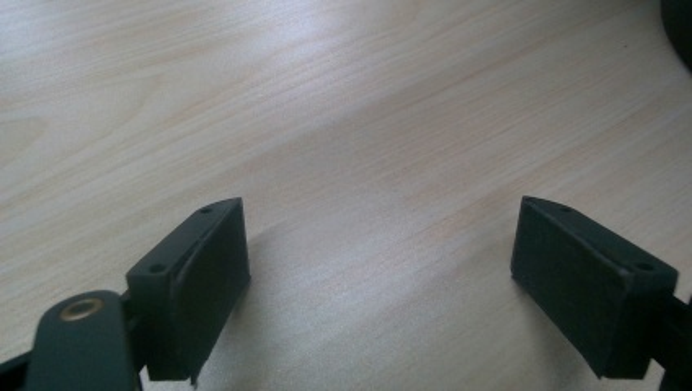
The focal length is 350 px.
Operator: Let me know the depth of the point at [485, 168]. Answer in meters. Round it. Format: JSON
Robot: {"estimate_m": 0.13}
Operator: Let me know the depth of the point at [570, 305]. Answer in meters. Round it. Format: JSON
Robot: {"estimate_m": 0.08}
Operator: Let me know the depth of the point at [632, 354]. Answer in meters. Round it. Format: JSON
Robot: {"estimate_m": 0.07}
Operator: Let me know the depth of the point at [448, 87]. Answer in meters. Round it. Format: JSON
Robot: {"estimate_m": 0.15}
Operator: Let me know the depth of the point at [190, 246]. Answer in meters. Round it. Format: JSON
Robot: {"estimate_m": 0.07}
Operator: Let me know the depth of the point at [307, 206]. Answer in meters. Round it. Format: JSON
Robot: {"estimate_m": 0.12}
